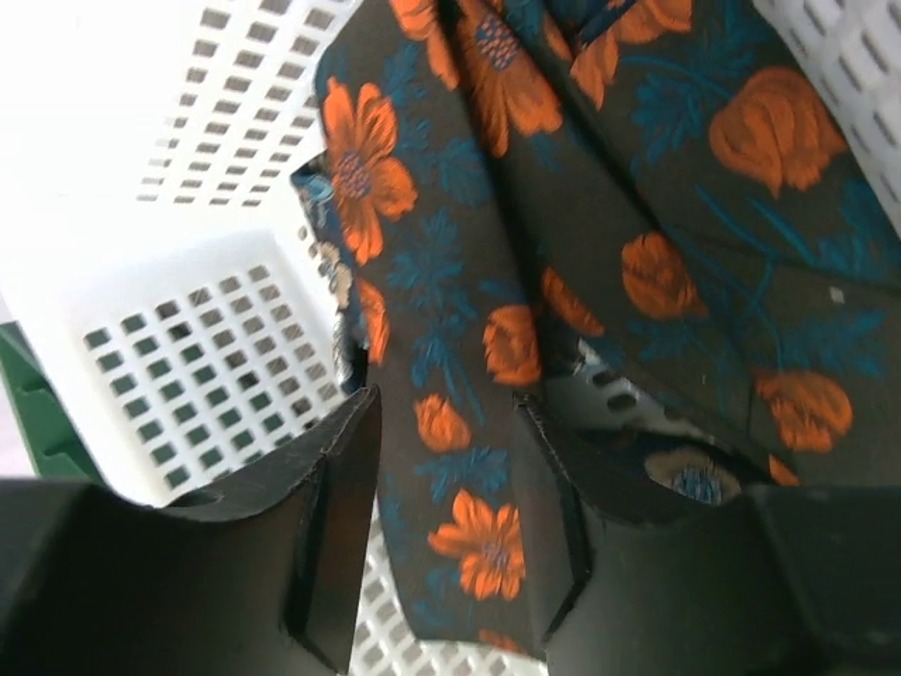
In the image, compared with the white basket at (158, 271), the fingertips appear lower.
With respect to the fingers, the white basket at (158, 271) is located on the left.
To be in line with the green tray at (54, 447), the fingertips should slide 29.5 cm left.
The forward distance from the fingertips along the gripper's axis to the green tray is 11.5 cm.
